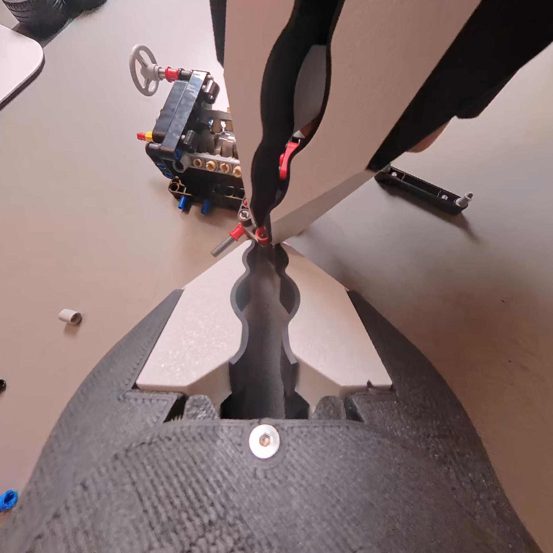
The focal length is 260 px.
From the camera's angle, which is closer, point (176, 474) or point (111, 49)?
point (176, 474)

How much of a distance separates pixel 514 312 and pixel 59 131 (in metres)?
0.326

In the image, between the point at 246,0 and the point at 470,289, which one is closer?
the point at 246,0

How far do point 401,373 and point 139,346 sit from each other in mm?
72

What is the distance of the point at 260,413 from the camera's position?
0.442 feet

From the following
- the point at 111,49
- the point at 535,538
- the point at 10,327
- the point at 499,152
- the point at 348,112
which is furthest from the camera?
the point at 111,49

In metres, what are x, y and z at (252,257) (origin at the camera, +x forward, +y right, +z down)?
(0.126, -0.012, -0.010)

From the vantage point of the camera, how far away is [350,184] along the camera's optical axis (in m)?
0.078

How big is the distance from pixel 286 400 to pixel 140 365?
8.9 centimetres

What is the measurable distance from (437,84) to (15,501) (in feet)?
0.760

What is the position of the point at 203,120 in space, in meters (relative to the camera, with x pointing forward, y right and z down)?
(0.141, -0.043, -0.089)

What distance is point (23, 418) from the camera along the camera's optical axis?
0.135 metres

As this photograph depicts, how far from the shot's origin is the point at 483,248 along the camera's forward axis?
155mm

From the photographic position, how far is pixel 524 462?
5.02 inches

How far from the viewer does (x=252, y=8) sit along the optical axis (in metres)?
0.066

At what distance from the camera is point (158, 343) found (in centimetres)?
7.4

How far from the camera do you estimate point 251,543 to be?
4.0cm

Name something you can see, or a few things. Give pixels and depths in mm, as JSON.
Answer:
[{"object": "model", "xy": [192, 146], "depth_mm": 125}]
